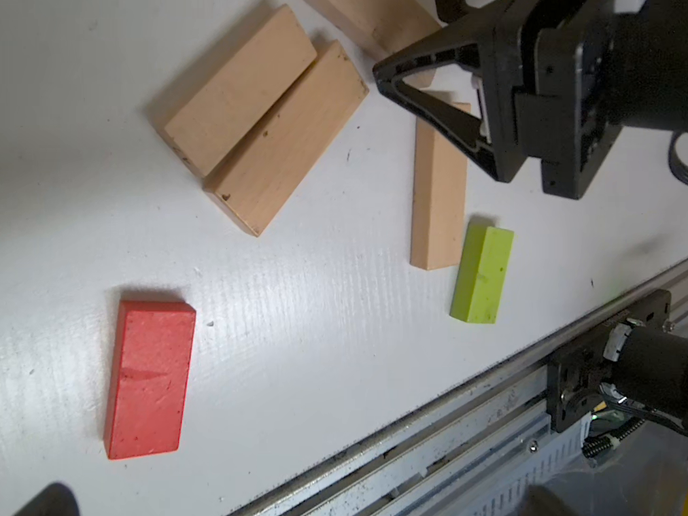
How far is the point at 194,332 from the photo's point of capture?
188 millimetres

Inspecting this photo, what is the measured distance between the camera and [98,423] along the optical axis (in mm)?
184

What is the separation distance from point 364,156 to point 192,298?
112mm

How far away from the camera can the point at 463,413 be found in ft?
1.101

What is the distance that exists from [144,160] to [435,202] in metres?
0.158

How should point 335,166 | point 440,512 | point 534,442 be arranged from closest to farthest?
point 335,166 → point 440,512 → point 534,442

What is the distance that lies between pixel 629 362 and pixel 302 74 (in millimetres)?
370

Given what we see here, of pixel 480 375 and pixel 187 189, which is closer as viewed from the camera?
pixel 187 189

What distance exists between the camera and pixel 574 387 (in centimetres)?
40.3

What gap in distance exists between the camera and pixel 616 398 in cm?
42.7

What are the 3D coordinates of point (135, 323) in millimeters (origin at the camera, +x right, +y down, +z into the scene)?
(-83, 24, 173)

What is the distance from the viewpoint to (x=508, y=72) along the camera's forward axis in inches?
7.11

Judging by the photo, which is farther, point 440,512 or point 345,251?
point 440,512

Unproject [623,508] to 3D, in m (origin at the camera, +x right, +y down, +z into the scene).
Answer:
(0.303, 0.257, 0.538)

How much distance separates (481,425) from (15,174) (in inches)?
12.89

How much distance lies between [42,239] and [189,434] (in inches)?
4.19

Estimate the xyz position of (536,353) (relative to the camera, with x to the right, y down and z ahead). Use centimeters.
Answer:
(14.8, 7.0, 37.6)

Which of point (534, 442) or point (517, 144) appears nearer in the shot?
point (517, 144)

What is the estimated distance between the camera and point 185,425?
208 mm

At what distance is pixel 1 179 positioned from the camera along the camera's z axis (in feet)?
0.487

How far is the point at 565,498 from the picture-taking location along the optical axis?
0.447 metres

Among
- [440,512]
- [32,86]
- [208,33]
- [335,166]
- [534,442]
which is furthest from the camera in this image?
[534,442]

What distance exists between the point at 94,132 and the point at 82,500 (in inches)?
5.71
